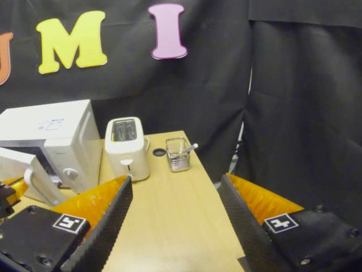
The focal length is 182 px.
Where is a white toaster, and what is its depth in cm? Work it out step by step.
Pixel: (126, 147)
Opposite edges: (104, 149), (147, 148)
Apparent span = sqrt((147 - 104)^2 + (149 - 148)^2) = 43 px
Physical span: about 12.9 cm
Distance from the camera = focal length * physical span / apparent span = 182 * 12.9 / 43 = 54.6 cm
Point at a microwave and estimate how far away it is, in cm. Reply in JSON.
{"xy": [44, 136], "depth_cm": 38.8}
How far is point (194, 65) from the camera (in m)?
0.871
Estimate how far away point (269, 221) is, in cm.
6.3
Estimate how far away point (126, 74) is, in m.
0.815
